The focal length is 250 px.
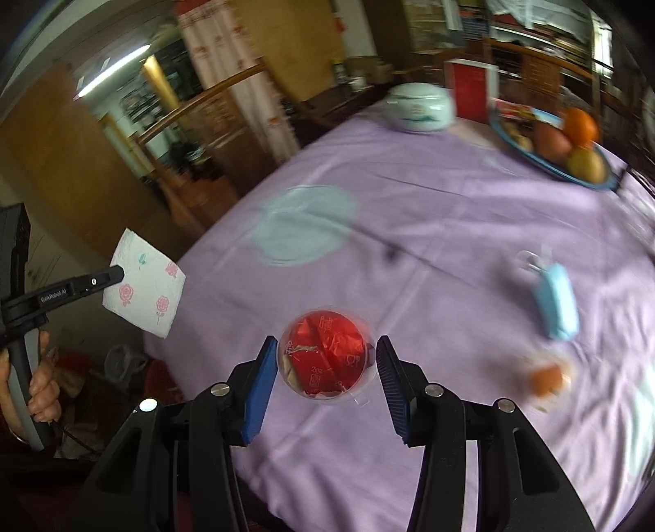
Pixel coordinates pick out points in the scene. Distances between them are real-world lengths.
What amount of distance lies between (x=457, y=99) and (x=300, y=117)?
1.438 m

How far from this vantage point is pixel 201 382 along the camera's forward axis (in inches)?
9.67

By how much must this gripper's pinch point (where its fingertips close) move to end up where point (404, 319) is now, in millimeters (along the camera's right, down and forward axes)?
(72, 3, 106)

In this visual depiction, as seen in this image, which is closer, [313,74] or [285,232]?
[285,232]

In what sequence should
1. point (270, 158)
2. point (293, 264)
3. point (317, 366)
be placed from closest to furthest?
point (317, 366)
point (293, 264)
point (270, 158)

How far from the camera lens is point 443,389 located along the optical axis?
73mm

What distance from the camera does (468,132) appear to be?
0.385 m

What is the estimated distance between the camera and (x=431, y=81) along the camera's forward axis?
1.118m

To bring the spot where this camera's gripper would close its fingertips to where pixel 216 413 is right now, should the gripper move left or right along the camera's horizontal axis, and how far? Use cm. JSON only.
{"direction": "left", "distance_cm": 3.5}

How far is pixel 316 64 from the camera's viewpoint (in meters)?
1.569

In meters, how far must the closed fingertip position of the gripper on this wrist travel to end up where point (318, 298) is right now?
0.146

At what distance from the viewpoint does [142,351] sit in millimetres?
1225

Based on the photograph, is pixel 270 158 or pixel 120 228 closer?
pixel 270 158

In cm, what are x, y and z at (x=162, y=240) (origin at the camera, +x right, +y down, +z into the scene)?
(-112.9, -26.0, 142.7)

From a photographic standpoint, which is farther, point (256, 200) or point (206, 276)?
point (256, 200)

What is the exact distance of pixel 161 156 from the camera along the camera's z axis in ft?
10.740

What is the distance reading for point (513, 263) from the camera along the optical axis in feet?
0.750

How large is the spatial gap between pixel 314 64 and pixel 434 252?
2222mm

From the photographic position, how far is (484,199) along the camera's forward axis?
28.6cm

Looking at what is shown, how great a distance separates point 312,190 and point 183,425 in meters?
0.369

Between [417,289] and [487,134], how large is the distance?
396 millimetres

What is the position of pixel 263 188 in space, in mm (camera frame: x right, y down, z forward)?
(-115, -159, 413)

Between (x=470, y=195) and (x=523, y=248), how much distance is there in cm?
10.7

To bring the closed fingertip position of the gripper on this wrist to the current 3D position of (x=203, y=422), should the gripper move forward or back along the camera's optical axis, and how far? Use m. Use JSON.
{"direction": "back", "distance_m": 0.072}

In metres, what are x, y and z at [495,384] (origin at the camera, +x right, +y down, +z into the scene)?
(0.150, 0.095, 0.175)

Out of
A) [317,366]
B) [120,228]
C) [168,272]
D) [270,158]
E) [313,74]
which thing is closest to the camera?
[317,366]

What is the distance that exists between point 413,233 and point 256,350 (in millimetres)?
224
